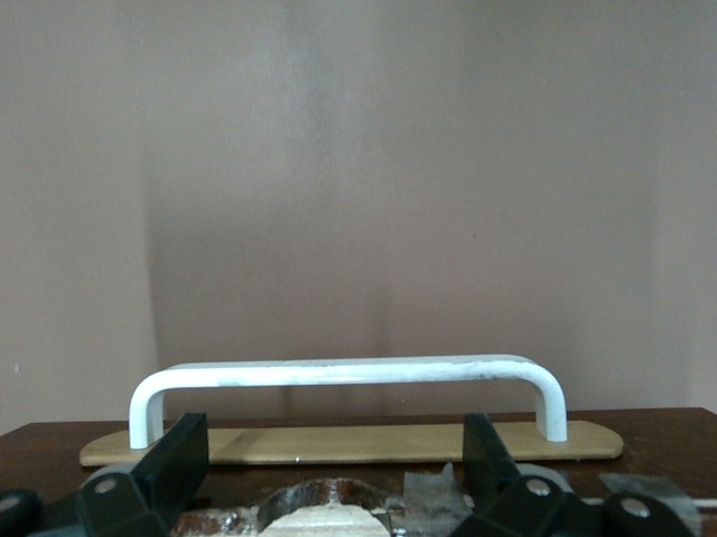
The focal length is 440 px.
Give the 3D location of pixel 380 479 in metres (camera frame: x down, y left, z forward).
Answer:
(0.073, -0.006, 0.153)

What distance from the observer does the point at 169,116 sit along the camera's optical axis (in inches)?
11.70

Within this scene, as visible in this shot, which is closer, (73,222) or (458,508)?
(458,508)

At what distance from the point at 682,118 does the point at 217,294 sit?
33.4cm

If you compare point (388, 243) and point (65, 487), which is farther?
point (388, 243)

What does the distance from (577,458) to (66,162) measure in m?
0.356

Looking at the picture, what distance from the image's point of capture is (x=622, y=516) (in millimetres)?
92

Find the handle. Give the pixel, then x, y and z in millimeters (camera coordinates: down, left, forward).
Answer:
(346, 374), at (40, 6, 174)

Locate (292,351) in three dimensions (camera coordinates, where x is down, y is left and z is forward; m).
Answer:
(0.056, 0.049, 0.311)

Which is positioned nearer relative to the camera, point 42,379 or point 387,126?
point 387,126

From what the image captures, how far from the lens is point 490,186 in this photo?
0.291 m

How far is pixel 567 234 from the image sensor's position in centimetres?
29.2

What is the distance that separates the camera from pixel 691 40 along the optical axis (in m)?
0.275

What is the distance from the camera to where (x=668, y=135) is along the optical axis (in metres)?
0.282

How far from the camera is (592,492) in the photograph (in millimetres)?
144

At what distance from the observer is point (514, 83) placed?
28.3 centimetres

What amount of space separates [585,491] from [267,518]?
0.344ft

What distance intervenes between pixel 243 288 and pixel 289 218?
2.33 inches
